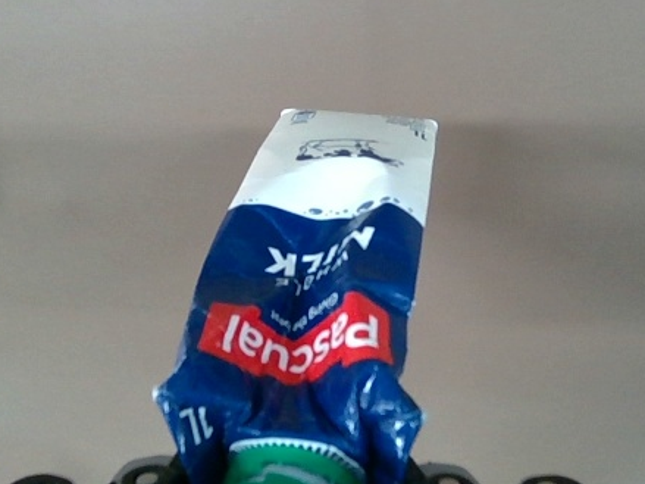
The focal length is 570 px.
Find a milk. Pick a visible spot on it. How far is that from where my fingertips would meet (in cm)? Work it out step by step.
Where the fingertips would meet: pixel (299, 436), depth ≈ 16.4 cm
Milk: pixel (326, 287), depth ≈ 14.5 cm
Ahead = object depth − fingertip depth = 14.5 − 16.4 = -1.9 cm
Right of the fingertips ≈ 0.8 cm
Down from the fingertips ≈ -4.5 cm
Straight-line distance = √(ahead² + right² + down²) = √((-1.9)² + 0.8² + (-4.5)²) = 4.9 cm
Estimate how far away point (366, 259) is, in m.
0.147
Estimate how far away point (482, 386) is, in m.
0.488
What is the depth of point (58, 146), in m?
0.473
